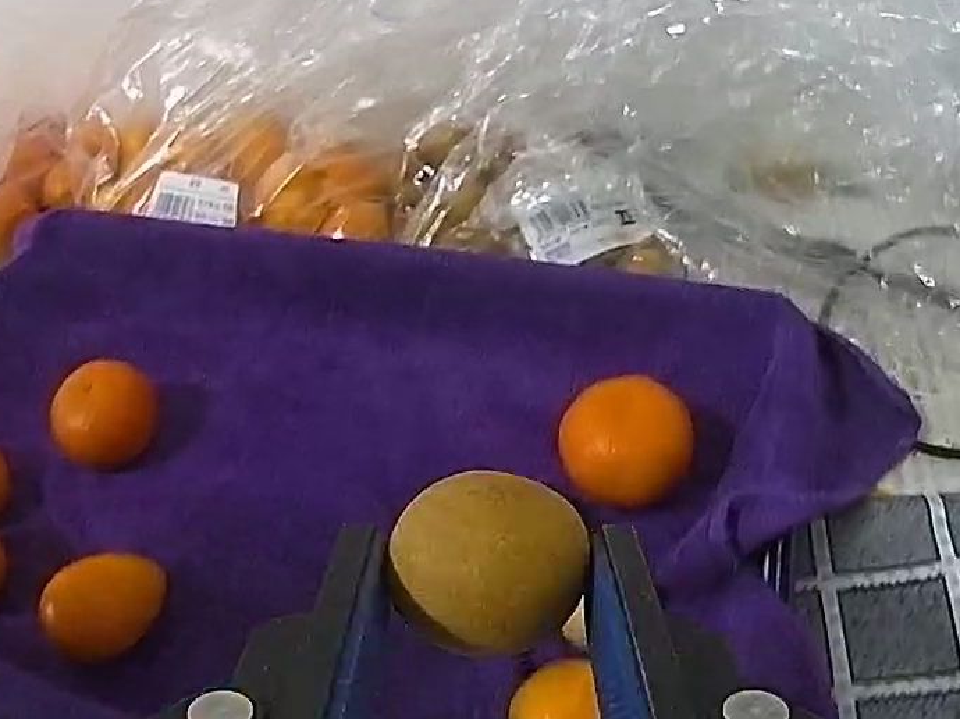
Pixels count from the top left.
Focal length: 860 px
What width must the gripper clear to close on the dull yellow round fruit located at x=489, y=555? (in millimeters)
26 mm.
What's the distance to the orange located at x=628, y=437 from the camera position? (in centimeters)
25.3 cm.
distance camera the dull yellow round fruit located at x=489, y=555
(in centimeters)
10.9 cm.
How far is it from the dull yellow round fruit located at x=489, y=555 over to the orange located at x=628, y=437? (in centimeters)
15.1 cm.
